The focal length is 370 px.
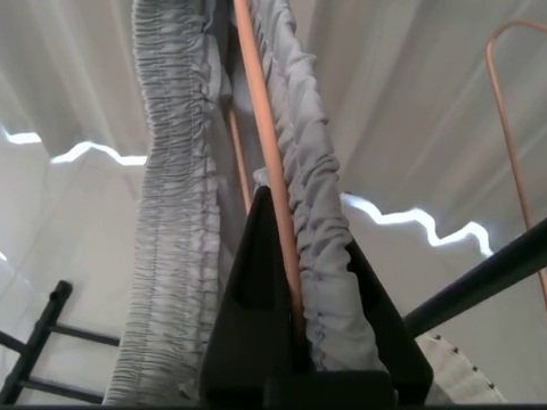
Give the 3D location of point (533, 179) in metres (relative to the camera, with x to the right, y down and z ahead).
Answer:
(0.736, -0.073, 1.056)

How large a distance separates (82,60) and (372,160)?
87.1 cm

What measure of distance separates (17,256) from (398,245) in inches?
48.40

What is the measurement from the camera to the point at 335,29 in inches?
30.68

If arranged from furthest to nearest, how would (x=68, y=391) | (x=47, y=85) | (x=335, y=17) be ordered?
(x=47, y=85) → (x=68, y=391) → (x=335, y=17)

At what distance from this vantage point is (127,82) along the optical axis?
3.382 feet

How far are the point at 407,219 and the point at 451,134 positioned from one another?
41.1 cm

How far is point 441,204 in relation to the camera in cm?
122.6

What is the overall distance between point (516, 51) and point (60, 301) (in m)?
1.295

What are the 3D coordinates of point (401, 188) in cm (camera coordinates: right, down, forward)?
(40.8, -5.4, 118.8)

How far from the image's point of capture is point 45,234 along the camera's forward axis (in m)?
1.146

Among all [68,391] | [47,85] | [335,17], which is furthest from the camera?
[47,85]

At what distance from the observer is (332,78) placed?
2.883 ft

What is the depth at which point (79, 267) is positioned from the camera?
3.620 ft

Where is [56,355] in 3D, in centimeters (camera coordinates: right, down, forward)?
(-58.9, 41.0, 96.5)

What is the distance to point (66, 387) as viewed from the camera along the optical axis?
0.929 meters

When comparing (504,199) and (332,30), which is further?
(504,199)

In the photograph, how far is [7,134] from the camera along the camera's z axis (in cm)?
131.3

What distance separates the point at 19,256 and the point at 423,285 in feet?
4.219

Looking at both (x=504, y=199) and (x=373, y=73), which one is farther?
(x=504, y=199)

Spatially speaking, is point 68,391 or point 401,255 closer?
point 68,391

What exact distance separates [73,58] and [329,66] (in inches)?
27.69

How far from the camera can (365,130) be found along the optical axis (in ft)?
3.276
